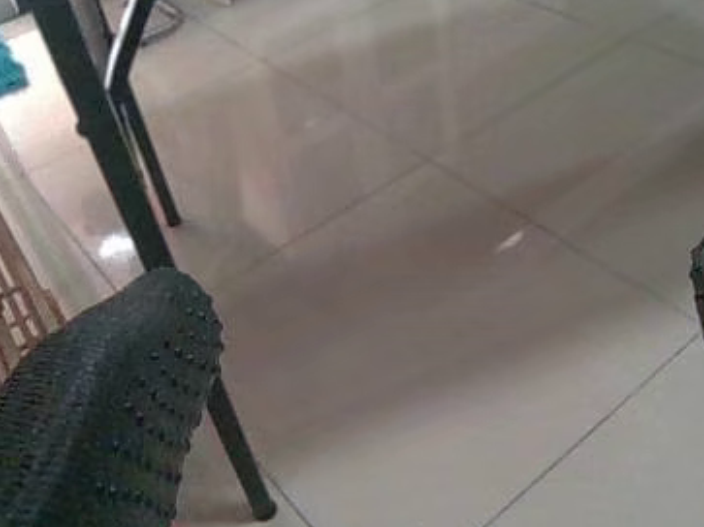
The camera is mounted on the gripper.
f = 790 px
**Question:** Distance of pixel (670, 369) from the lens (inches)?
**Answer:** About 37.8 inches

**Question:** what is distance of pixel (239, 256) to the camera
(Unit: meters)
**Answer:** About 1.236 meters

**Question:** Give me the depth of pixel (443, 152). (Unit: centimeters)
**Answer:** About 134.0 centimeters

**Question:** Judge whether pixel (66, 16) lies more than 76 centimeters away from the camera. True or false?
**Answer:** False

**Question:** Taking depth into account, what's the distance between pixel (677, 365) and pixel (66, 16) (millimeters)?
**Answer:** About 799 millimeters

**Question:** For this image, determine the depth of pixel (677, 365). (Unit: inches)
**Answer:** About 37.9 inches

